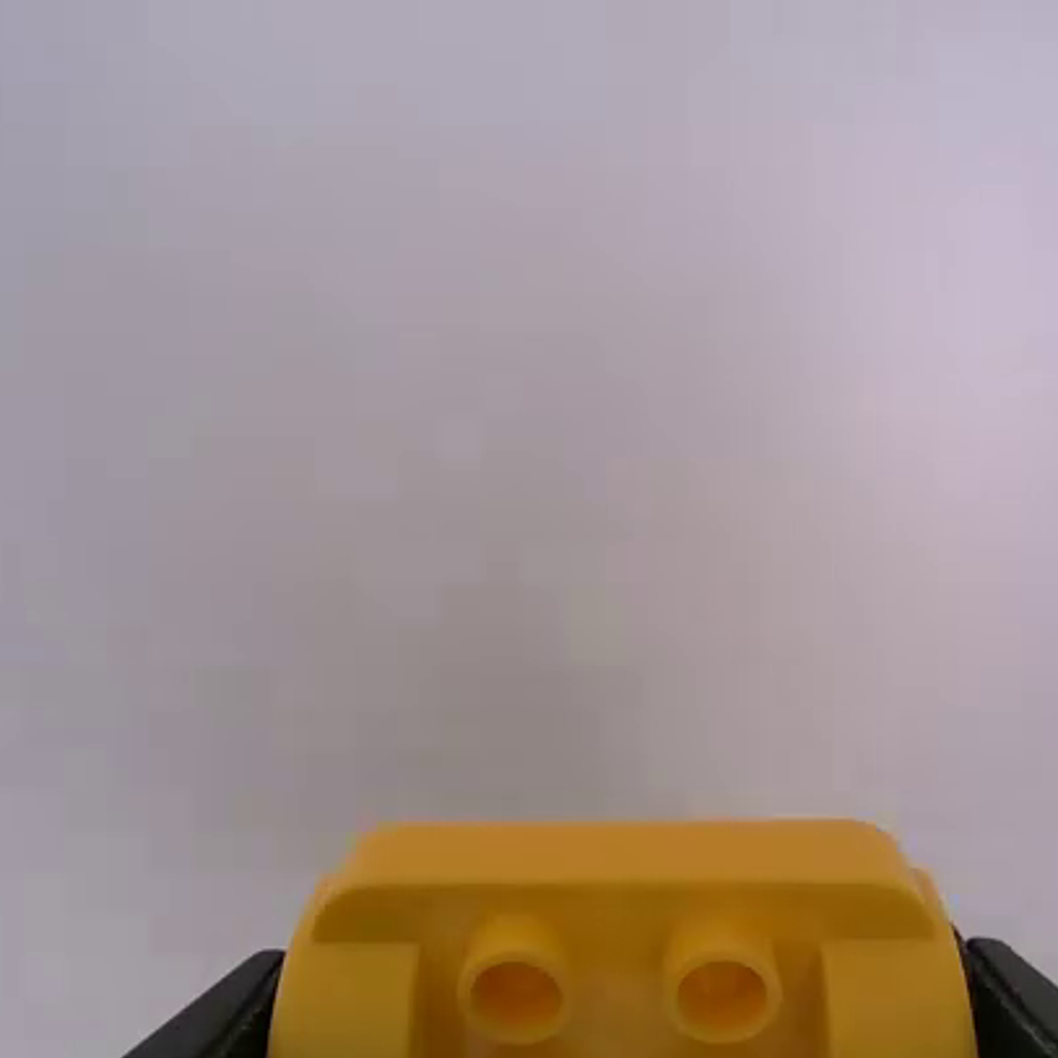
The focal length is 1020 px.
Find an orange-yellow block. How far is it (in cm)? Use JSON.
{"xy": [567, 1033], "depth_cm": 7.3}
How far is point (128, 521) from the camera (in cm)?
22.4
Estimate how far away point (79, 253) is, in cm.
20.7
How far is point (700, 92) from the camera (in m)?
0.184
